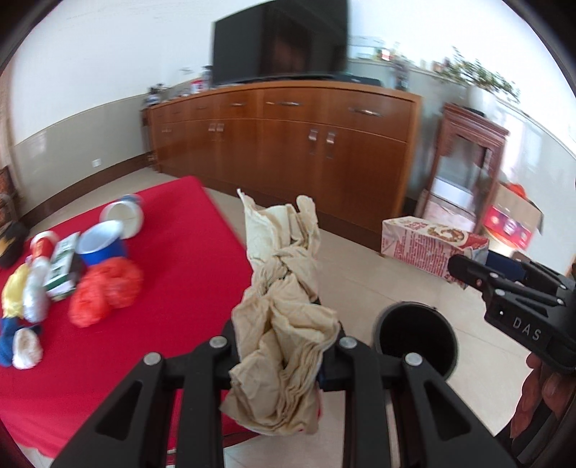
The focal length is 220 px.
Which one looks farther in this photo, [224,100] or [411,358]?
[224,100]

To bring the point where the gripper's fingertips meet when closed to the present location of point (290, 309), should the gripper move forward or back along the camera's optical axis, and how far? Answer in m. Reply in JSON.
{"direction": "back", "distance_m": 0.041}

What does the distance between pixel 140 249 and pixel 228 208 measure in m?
1.108

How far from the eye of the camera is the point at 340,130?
85.0 cm

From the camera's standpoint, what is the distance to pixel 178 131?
5.007ft

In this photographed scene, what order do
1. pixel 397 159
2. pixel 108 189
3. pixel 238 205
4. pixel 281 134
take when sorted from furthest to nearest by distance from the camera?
pixel 108 189
pixel 238 205
pixel 281 134
pixel 397 159

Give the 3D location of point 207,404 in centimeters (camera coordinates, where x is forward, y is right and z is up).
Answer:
(5.0, -2.2, -4.7)

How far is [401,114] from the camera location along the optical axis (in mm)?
654

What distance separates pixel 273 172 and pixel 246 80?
81.2 centimetres

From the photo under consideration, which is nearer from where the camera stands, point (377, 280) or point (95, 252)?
point (95, 252)

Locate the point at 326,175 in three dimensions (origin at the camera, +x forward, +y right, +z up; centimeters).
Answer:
(101.1, 21.6, 33.5)

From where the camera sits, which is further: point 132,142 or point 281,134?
point 132,142

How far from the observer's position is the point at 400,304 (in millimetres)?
486

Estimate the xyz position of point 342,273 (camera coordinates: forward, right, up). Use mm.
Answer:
(928, 263, -121)

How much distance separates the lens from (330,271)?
935 millimetres

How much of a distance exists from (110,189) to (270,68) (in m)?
2.000

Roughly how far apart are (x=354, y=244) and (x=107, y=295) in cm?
107.2

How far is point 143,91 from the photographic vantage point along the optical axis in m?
1.782

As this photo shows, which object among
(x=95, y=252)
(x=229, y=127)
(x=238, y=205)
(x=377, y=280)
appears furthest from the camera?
(x=238, y=205)

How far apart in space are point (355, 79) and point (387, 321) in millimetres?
985

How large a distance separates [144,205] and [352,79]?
0.973 meters

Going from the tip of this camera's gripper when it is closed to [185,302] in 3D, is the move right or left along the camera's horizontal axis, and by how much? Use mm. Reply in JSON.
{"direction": "left", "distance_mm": 107}

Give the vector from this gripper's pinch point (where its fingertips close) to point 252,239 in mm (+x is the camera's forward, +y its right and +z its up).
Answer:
(0, -17, 38)

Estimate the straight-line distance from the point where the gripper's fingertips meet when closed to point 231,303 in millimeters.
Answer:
114

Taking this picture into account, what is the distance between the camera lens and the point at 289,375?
76 millimetres

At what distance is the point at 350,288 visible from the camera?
0.855 m

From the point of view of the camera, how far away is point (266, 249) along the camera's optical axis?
0.125 metres
